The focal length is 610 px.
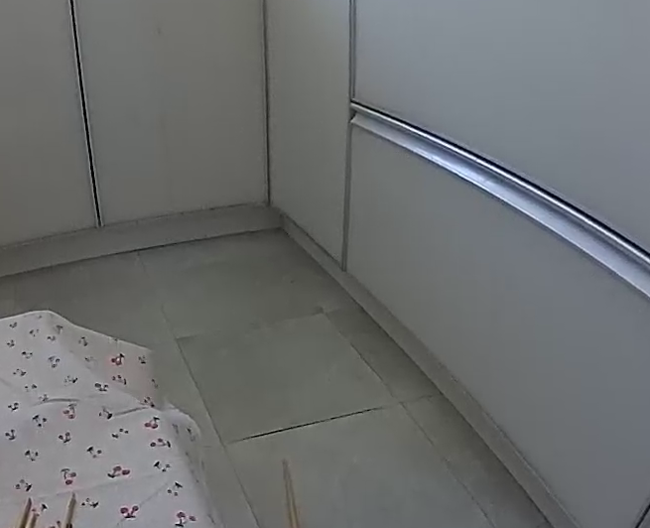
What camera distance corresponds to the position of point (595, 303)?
2.008 ft

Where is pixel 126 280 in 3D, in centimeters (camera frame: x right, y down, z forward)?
(-42.9, 2.8, 128.9)

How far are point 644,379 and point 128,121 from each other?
1.096 m

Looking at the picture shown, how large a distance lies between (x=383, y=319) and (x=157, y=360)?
1.376 feet

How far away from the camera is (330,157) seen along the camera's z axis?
1.150m

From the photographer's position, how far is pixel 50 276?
1295 millimetres

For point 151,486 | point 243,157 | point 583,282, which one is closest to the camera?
point 151,486

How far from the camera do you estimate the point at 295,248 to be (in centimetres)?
146.6

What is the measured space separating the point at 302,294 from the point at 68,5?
0.771 m

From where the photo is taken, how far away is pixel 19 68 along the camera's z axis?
1.101 metres

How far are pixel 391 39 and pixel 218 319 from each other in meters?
0.613

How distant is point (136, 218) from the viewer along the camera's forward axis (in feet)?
4.466

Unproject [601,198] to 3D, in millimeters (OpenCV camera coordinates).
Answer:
(287, -82, 588)

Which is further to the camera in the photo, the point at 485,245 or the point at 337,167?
the point at 337,167

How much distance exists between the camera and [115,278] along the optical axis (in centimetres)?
129.6

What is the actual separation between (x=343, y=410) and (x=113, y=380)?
0.439 meters

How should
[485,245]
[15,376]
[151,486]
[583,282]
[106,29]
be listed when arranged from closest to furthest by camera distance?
[151,486], [15,376], [583,282], [485,245], [106,29]

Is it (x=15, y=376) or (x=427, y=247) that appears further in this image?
(x=427, y=247)

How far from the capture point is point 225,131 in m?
1.363

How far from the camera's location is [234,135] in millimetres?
1377

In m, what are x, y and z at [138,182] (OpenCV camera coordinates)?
(-0.406, -0.194, 1.325)

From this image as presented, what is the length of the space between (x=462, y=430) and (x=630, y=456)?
370 millimetres
